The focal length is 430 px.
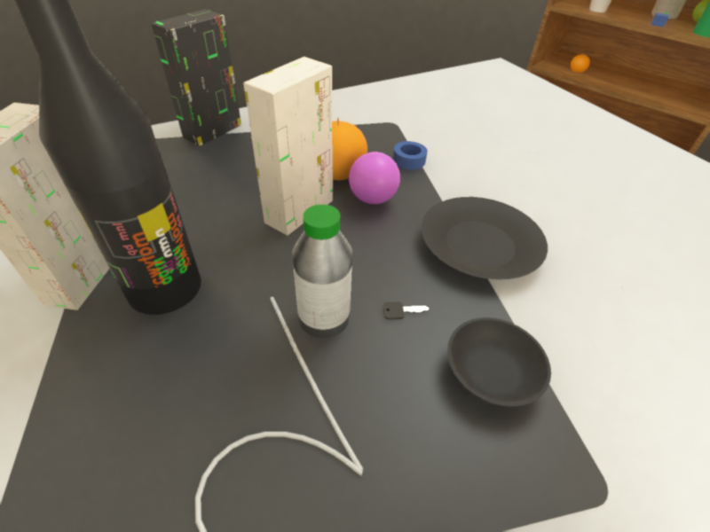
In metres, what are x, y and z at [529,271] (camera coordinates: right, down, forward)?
(0.192, 0.006, 0.468)

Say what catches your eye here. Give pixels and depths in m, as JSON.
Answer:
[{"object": "box", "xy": [292, 139], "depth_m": 0.449}, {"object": "ball", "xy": [374, 177], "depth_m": 0.525}]

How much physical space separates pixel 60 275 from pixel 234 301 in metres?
0.161

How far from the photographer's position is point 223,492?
12.57 inches

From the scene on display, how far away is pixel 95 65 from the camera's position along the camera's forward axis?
0.959 ft

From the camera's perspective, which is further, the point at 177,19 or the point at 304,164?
the point at 177,19

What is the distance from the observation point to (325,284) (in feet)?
1.190

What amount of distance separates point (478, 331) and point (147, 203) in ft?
1.051

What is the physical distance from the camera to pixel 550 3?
1503 millimetres

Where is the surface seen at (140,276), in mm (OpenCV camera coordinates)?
(-197, 9, 391)

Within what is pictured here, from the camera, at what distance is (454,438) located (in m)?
0.355

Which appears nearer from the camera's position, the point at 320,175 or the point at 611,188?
the point at 320,175

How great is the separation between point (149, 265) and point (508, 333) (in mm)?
343

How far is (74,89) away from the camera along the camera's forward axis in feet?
0.935

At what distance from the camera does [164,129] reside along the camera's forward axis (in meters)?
0.695

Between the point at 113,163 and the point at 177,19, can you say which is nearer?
the point at 113,163

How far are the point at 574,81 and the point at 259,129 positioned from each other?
1.564 meters

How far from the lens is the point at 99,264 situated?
0.456 meters
